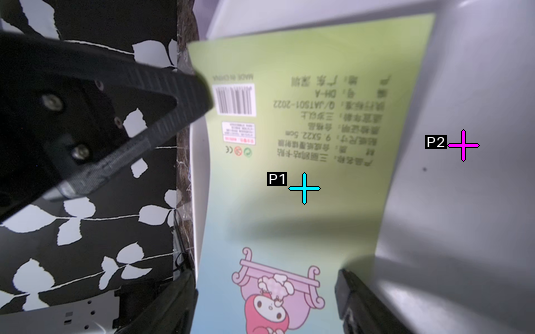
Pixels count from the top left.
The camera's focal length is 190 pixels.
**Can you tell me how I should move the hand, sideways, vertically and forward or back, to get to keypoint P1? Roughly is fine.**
18 millimetres right, then 40 millimetres up, then 16 millimetres forward.

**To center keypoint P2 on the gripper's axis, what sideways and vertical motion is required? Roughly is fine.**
61 millimetres right, then 69 millimetres up.

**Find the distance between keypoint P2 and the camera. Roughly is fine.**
Around 58 millimetres.

